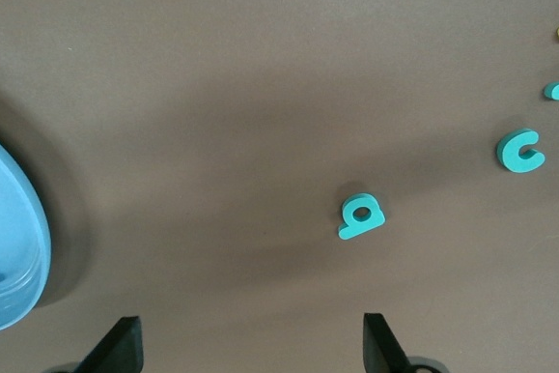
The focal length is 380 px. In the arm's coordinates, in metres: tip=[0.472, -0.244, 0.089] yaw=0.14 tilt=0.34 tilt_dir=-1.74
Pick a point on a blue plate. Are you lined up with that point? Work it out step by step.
Blue plate: at (6, 235)
Going straight down, the gripper lands at: (277, 214)
Gap right in the picture ≈ -0.202 m
Gap up in the picture ≈ -0.020 m
Picture right, in the arm's axes = (cos(yaw), sin(yaw)) = (cos(0.14), sin(0.14)) = (0.990, 0.140)
Picture up, in the arm's axes = (-sin(yaw), cos(yaw)) = (-0.140, 0.990)
Move = gap right × picture right + gap up × picture up = -0.202 × (0.990, 0.140) + (-0.020) × (-0.140, 0.990) = (-0.197, -0.048) m
Goal = tip + move = (0.472, -0.244) + (-0.197, -0.048) = (0.275, -0.292) m
Distance to move = √((-0.197)² + (-0.048)²) = 0.203 m
Lined up (within 0.02 m)? 0.203 ≥ 0.02, so no
